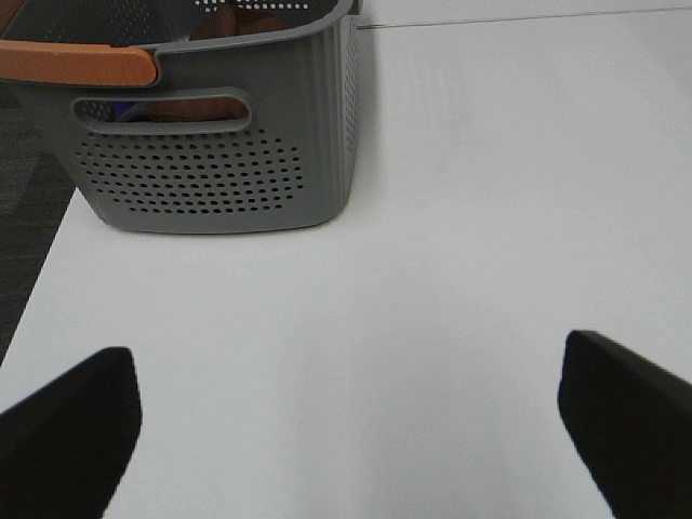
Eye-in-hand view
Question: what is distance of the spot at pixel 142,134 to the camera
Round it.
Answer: Seen from the camera, the spot at pixel 142,134 lies at a depth of 38 cm.

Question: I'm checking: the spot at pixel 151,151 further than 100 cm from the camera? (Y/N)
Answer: N

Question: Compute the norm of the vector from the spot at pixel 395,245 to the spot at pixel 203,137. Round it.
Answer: A straight line from the spot at pixel 395,245 to the spot at pixel 203,137 would be 18 cm long.

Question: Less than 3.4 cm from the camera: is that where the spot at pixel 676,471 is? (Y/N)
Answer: N

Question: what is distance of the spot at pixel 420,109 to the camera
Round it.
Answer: The camera is separated from the spot at pixel 420,109 by 57 cm.

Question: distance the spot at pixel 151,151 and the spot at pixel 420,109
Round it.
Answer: The Euclidean distance from the spot at pixel 151,151 to the spot at pixel 420,109 measures 29 cm.

